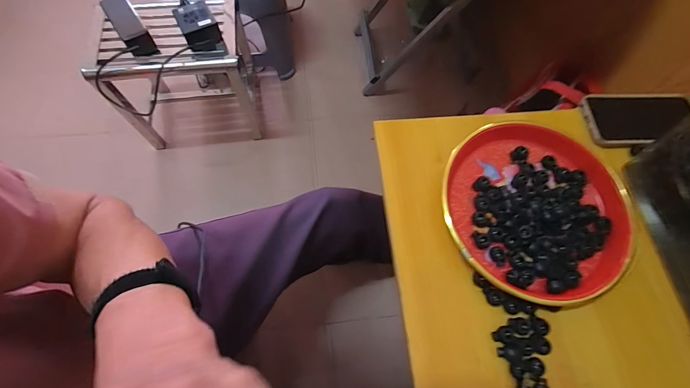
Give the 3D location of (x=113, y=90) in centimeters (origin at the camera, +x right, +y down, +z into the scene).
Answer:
(-50.0, -22.4, 69.6)

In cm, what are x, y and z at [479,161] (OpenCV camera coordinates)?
(17.3, -4.1, 41.4)

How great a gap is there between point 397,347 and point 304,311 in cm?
23.9

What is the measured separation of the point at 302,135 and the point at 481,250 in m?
0.697

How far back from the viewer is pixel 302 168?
93.0 centimetres

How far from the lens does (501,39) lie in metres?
0.907

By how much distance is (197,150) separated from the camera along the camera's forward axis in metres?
0.926

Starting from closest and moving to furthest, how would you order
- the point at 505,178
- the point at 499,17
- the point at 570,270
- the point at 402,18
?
the point at 570,270 < the point at 505,178 < the point at 499,17 < the point at 402,18

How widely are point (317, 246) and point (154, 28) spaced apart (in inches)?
23.28

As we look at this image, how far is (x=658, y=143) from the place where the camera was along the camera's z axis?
355 millimetres

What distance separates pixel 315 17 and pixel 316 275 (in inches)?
33.53

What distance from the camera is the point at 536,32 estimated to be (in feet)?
2.795

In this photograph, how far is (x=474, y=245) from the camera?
0.376 metres

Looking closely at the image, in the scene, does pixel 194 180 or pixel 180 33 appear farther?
pixel 194 180

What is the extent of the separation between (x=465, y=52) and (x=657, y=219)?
74.1 cm

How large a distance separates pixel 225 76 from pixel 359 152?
0.470m

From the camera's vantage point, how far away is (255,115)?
0.986 metres

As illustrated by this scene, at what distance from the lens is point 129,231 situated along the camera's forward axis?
0.906ft

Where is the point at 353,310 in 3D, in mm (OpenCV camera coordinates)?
(21, 292, 807)

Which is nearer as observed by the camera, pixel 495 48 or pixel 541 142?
pixel 541 142

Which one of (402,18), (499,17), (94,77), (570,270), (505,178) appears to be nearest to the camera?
(570,270)

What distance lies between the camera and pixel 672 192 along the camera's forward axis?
357 millimetres

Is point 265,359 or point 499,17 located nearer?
point 265,359
